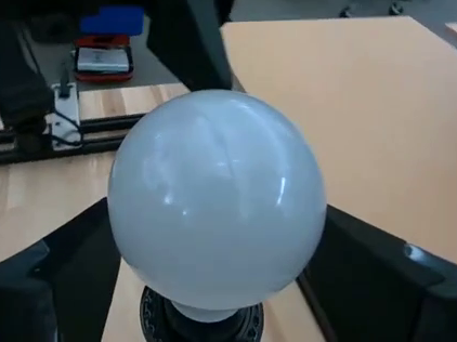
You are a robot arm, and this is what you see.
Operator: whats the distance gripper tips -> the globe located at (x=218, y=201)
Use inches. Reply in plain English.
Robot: The separation between the fingertips and the globe located at (x=218, y=201) measures 1.3in.
